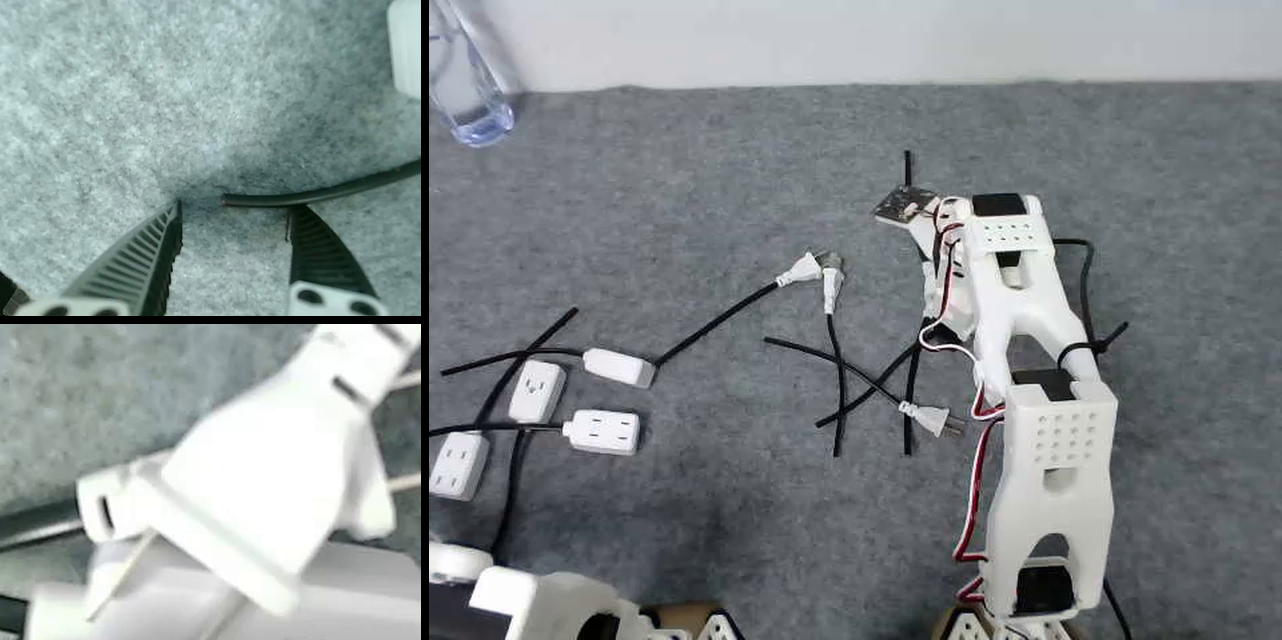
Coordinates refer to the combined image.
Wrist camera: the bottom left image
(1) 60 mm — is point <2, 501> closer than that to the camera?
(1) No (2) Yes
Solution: 1
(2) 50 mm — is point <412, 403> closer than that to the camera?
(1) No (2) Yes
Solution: 1
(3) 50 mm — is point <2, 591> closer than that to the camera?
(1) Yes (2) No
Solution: 2
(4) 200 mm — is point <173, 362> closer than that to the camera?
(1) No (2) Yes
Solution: 2
